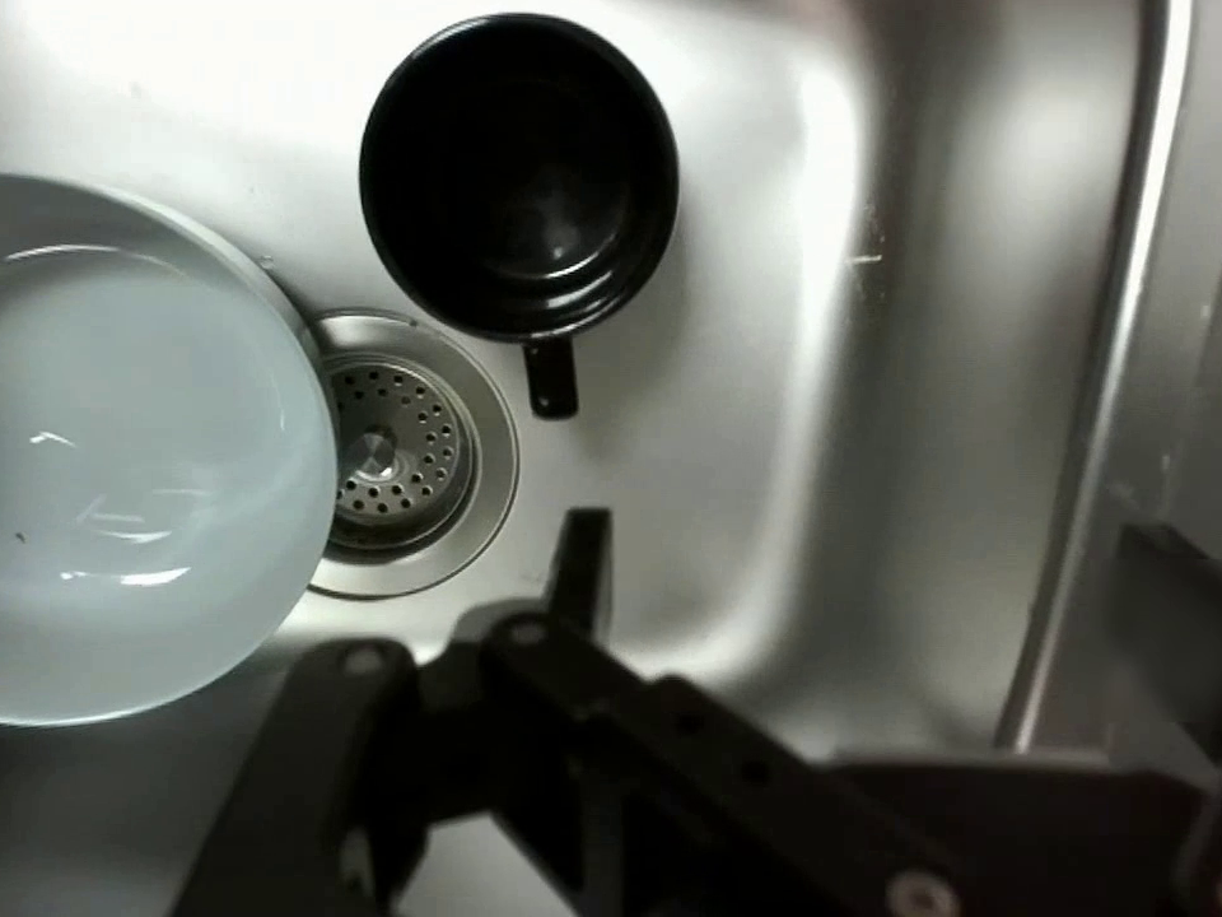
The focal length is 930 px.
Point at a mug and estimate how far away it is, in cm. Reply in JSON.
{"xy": [519, 180], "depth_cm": 28.5}
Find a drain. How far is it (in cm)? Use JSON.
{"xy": [393, 445], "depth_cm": 37.4}
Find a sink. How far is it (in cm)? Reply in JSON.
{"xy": [1133, 255], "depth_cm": 25.5}
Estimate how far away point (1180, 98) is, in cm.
24.5
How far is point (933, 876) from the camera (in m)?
0.070
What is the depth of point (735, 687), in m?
0.406
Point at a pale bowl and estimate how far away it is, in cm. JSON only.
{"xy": [89, 445], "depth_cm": 35.5}
